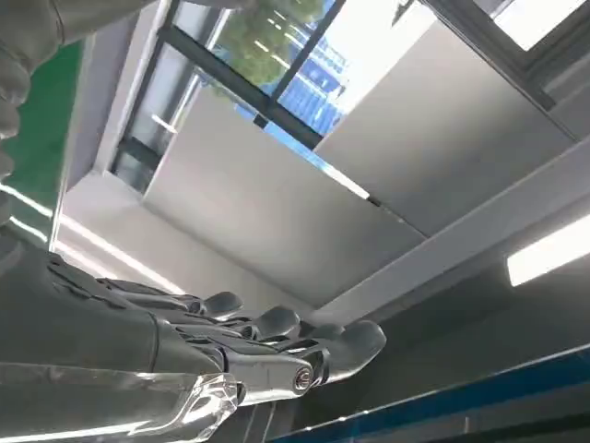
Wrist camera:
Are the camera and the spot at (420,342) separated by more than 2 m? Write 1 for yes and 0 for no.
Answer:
1
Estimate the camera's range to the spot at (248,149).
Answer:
3.32 m or so.
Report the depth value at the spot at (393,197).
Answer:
It's about 3.33 m away.
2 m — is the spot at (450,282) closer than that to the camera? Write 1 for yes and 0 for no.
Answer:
0
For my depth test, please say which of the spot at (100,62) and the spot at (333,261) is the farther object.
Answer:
Looks like the spot at (333,261).
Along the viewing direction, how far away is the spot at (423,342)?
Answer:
3.40 m or so.
